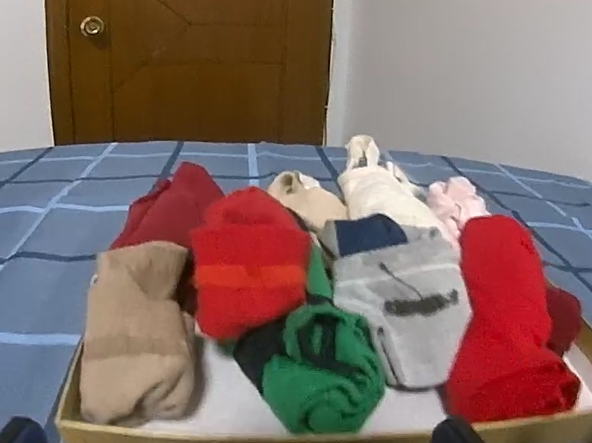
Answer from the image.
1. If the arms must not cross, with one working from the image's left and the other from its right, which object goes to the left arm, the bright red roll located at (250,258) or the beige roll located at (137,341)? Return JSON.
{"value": "the beige roll"}
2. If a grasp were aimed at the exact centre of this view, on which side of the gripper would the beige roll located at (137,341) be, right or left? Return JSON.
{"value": "left"}
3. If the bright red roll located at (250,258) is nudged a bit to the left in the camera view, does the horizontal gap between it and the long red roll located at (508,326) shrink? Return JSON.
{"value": "no"}
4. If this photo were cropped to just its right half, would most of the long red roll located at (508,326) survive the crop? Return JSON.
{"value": "yes"}
